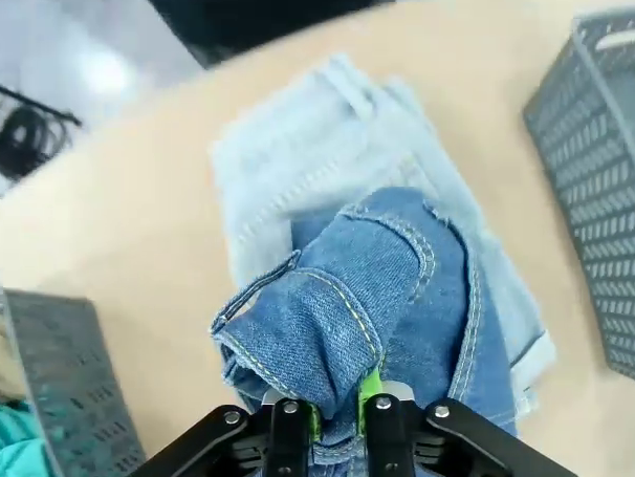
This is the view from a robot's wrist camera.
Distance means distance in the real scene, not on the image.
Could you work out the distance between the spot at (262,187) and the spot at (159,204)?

12.3 centimetres

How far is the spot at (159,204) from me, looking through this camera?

33.3 centimetres

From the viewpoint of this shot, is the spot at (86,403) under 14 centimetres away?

no

